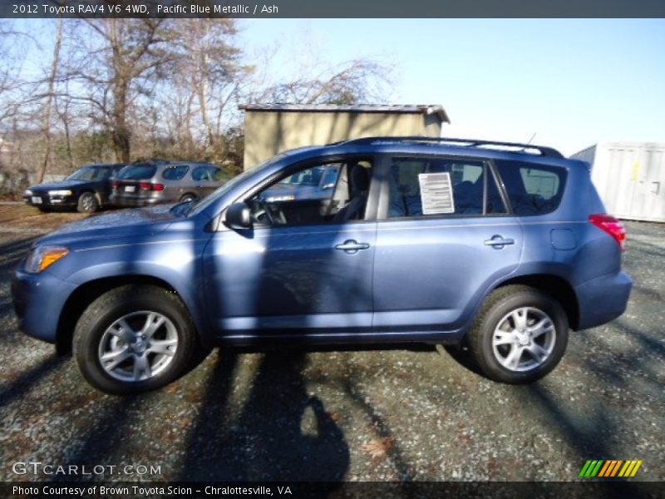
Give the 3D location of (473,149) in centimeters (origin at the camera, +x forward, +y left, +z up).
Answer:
(308, -108, 77)

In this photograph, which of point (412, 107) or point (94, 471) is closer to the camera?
point (94, 471)

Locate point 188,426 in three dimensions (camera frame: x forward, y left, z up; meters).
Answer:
(2.55, 0.91, -1.12)

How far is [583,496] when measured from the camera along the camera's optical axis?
2068mm

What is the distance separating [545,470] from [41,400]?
10.7ft

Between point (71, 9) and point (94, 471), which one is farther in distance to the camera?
point (71, 9)

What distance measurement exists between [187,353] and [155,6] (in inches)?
851

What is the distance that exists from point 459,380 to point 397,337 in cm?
62

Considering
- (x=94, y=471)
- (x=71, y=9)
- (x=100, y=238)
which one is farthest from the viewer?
(x=71, y=9)

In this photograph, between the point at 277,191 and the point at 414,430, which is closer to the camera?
the point at 414,430

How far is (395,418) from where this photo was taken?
265 centimetres

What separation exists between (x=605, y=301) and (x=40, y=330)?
4068mm

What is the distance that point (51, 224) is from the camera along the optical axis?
9.94 m

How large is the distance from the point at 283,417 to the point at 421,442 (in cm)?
88

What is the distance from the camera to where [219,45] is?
26.4m

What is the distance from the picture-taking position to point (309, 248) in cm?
279

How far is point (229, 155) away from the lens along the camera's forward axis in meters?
24.1

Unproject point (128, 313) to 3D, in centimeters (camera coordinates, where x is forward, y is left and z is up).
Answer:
(276, 140, -44)

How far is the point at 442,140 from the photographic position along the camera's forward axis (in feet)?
10.5

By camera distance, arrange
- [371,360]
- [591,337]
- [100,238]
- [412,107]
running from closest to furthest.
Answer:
[100,238] → [371,360] → [591,337] → [412,107]

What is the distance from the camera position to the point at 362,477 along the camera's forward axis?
7.12 feet

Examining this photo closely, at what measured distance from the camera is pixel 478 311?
299cm

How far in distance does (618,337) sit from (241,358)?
3649mm
